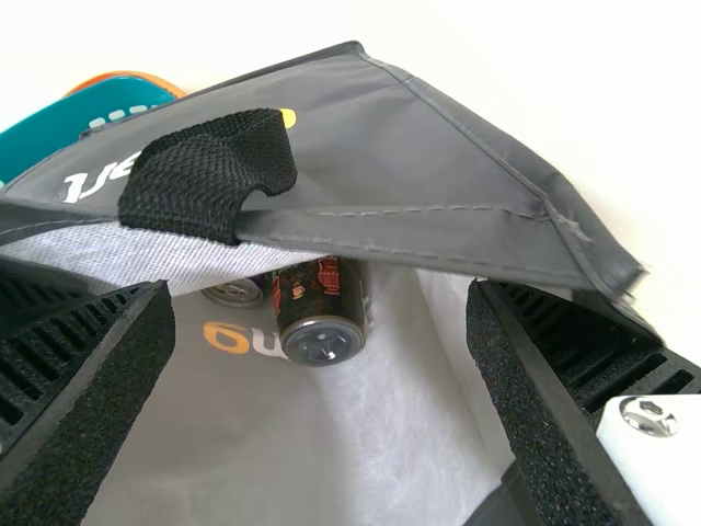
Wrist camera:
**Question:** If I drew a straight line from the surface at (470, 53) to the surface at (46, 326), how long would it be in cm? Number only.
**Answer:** 34.6

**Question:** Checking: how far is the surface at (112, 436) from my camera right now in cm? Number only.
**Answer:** 8.3

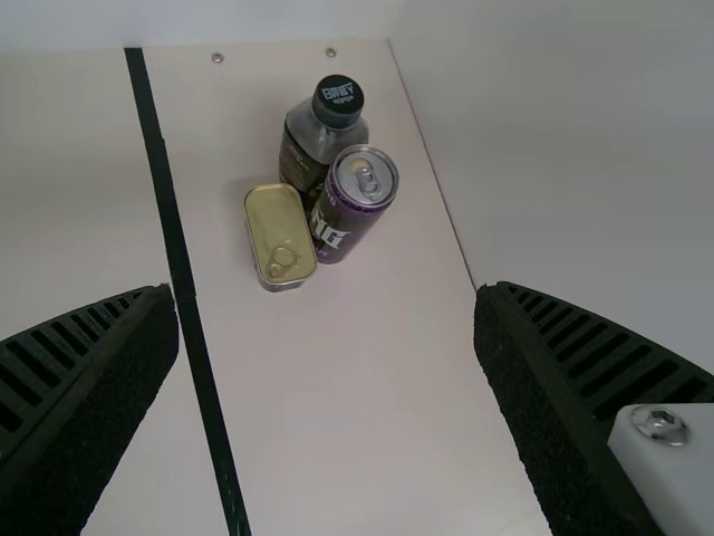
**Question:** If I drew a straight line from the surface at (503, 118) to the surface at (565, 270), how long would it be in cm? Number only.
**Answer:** 15.5

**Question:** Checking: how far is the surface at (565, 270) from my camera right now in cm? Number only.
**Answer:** 38.9

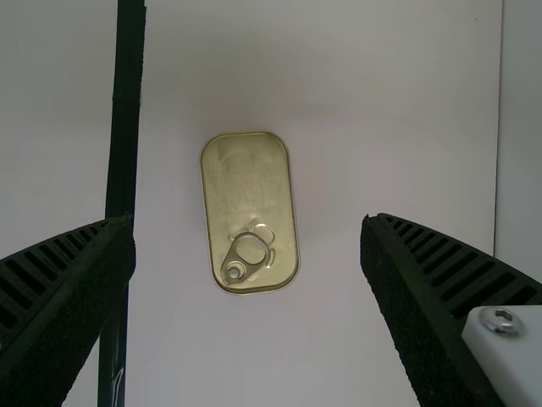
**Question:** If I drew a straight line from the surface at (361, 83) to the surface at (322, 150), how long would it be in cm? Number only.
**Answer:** 6.5

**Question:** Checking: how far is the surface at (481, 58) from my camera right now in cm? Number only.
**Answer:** 28.7

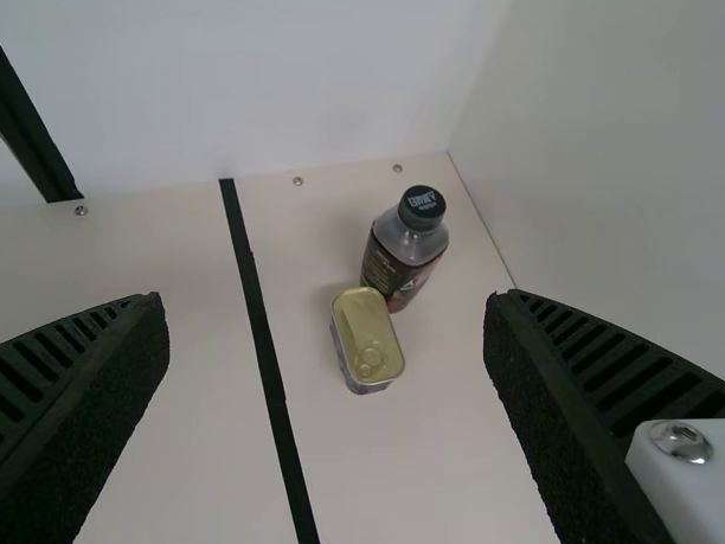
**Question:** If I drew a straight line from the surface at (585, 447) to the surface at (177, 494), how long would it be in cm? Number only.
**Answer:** 42.5

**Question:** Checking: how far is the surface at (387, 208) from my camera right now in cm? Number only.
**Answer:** 60.9

